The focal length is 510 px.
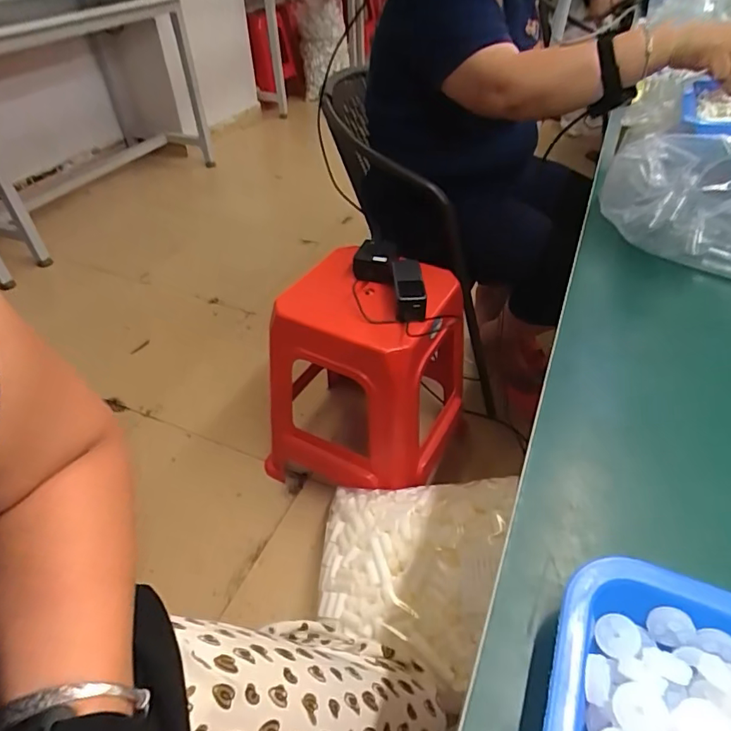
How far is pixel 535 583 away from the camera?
0.29 metres

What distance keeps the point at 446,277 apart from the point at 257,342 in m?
0.87

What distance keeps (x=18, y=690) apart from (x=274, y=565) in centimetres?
89.1

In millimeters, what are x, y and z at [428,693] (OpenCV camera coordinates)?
(68, 356, 550)

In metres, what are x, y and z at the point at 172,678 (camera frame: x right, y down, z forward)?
(-0.149, 0.242, 0.390)

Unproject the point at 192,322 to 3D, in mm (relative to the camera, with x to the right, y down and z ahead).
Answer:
(-650, -163, 1901)

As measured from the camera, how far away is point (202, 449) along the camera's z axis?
131.1 cm

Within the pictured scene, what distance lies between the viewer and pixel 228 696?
39.9 centimetres

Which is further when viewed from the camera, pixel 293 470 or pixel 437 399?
pixel 437 399

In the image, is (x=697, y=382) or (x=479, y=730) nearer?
(x=479, y=730)

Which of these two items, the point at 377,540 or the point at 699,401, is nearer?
the point at 699,401

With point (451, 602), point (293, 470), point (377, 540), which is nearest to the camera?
point (451, 602)

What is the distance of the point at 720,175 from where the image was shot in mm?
493

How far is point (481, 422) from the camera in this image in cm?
138.7

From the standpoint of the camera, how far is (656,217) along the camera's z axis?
1.867 ft

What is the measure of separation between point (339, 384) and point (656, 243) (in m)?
1.02

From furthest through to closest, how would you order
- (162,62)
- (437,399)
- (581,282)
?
(162,62)
(437,399)
(581,282)

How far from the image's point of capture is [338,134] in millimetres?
1177

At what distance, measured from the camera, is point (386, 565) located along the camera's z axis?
0.85 m

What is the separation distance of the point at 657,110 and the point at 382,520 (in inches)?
31.42

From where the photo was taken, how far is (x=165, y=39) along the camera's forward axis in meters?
2.19

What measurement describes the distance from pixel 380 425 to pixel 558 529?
70.6cm

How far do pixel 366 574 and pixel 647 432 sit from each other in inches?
21.37
